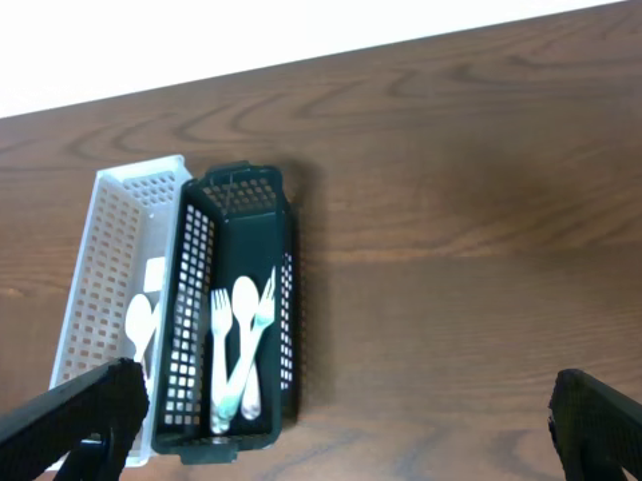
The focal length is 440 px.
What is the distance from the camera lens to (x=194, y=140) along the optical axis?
2.191ft

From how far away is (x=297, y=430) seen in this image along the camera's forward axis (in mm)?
458

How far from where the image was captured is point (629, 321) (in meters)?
0.409

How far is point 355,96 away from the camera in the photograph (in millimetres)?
618

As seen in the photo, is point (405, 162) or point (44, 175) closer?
point (405, 162)

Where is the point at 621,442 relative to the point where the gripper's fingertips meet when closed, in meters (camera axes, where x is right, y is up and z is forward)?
(0.046, 0.000, -0.024)

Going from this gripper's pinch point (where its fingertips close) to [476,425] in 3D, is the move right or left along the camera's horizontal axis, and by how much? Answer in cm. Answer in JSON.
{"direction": "right", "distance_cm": 14.7}

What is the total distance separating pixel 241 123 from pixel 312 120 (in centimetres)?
11.2

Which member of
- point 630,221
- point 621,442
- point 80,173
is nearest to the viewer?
point 621,442

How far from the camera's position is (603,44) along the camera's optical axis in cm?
54.1

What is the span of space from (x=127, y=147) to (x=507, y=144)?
0.566 m

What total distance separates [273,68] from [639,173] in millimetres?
524

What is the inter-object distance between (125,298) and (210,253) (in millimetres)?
124

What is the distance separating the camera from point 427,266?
48.9cm

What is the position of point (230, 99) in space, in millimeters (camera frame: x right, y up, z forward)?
(-139, 220, 683)

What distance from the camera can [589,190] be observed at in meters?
0.471

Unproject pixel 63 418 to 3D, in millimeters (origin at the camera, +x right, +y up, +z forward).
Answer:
(-43, -30, 74)

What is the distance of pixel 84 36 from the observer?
65.1cm

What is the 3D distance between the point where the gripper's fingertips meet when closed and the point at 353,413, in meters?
0.384

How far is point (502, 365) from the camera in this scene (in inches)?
16.80

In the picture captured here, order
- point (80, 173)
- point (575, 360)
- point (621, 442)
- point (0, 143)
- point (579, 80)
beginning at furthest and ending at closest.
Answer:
point (0, 143) > point (80, 173) > point (579, 80) > point (575, 360) > point (621, 442)

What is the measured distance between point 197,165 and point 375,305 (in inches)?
13.51

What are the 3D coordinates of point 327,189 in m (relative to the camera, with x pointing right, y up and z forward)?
(0.009, 0.067, 0.568)

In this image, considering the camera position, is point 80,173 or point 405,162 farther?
point 80,173

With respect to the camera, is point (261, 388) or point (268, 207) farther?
point (268, 207)

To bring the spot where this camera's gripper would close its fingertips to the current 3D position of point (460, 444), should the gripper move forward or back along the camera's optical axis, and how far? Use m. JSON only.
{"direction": "forward", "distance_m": 0.315}

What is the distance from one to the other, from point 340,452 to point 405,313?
0.158m
